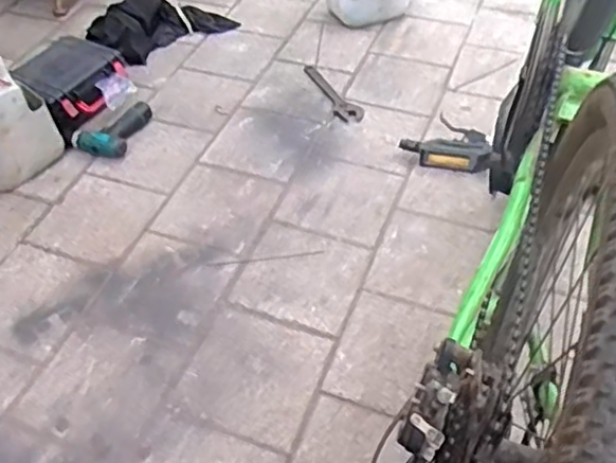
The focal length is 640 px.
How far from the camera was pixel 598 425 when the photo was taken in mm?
271

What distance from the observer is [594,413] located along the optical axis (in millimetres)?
274

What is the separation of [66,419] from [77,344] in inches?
6.24

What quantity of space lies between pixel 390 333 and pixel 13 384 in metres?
0.691

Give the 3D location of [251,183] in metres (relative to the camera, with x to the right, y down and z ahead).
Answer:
(-0.134, -0.111, 1.504)

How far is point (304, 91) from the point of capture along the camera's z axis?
1.744 metres

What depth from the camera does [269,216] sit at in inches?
56.07

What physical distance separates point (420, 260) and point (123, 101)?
87.0 centimetres

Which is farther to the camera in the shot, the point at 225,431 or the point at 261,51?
the point at 261,51

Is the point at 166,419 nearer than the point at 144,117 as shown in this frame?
Yes

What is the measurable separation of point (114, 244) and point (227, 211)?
0.258 meters

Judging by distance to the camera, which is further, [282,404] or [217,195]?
[217,195]

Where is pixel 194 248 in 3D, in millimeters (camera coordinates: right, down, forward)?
(-243, 36, 1357)

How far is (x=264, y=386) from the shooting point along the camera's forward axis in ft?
3.742

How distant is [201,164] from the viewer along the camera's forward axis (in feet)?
5.057

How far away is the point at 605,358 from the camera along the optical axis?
0.928ft

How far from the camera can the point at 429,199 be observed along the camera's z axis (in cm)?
147.7

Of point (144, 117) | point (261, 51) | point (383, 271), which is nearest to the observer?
point (383, 271)

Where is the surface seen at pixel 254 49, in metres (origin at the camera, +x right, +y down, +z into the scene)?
(-0.164, -0.553, 1.961)

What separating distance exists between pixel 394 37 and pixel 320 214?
2.514 feet

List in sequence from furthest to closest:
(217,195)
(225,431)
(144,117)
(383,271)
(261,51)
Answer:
(261,51) → (144,117) → (217,195) → (383,271) → (225,431)

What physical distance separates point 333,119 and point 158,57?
0.590 metres

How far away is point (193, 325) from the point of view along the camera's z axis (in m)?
1.222
